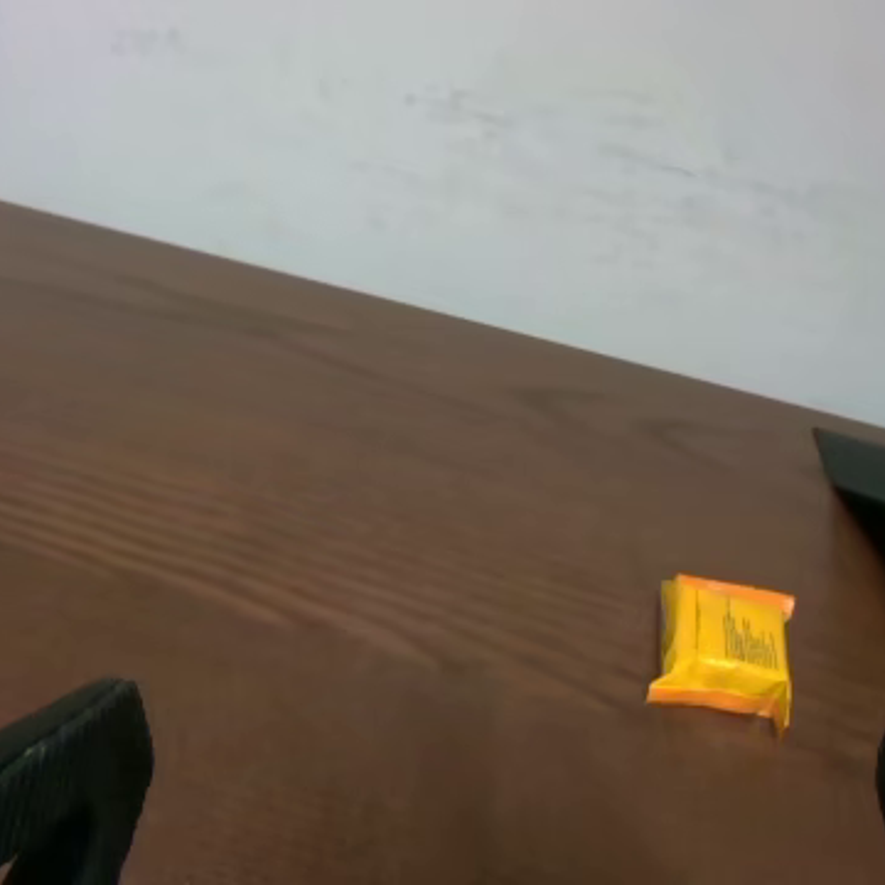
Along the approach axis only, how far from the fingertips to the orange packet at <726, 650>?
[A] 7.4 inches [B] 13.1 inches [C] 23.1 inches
[A]

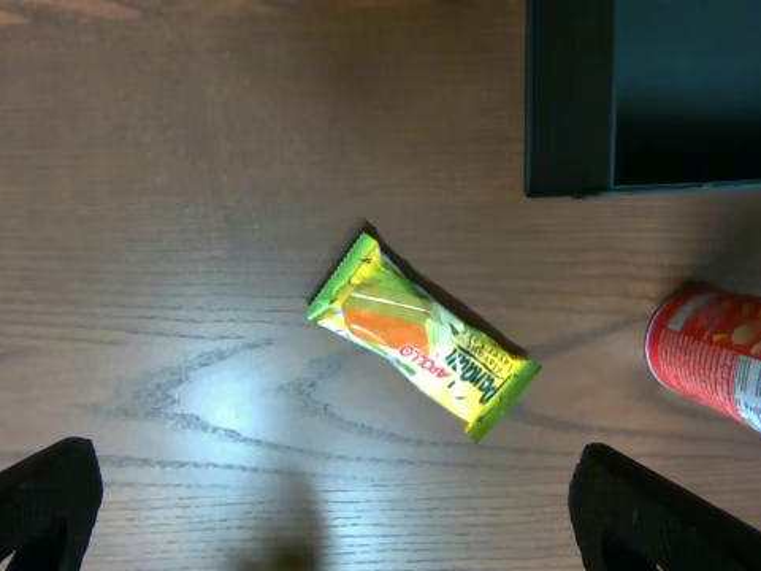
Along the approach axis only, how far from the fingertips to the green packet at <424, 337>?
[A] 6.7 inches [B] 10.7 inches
[A]

